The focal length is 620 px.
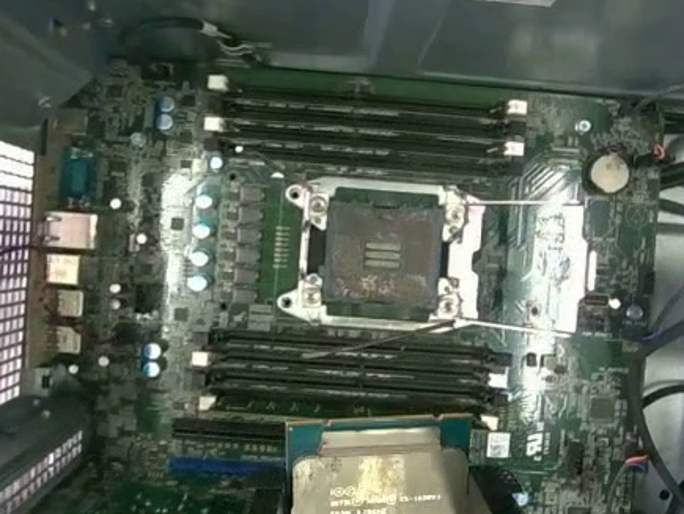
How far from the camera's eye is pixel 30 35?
213 mm

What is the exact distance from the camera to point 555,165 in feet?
1.069

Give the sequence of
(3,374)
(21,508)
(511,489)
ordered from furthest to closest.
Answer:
(3,374) → (21,508) → (511,489)

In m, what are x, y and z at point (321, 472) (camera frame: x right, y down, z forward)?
(-0.005, 0.050, 0.144)

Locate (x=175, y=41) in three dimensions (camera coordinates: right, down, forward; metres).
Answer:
(-0.078, -0.101, 0.289)

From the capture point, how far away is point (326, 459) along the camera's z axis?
14.4cm

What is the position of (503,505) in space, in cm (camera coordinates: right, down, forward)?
(3.3, 5.1, 12.7)

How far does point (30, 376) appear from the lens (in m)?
0.291

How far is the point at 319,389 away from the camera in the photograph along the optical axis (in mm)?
323

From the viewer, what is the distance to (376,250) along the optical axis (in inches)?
12.64

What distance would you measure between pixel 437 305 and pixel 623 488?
14.2 cm

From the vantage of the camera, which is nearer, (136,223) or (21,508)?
(21,508)

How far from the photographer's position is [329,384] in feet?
1.058

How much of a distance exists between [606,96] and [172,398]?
10.92 inches

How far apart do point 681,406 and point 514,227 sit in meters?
0.141

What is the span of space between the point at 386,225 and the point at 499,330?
8.2 centimetres

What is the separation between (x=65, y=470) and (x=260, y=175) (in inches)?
6.70

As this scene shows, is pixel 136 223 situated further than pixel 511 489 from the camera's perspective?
Yes

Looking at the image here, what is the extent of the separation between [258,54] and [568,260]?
7.57 inches

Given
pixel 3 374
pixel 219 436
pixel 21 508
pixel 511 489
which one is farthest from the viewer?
pixel 219 436

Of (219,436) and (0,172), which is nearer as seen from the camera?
(0,172)

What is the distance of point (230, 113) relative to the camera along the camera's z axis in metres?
0.314

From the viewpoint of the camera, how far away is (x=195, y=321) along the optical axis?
0.323m
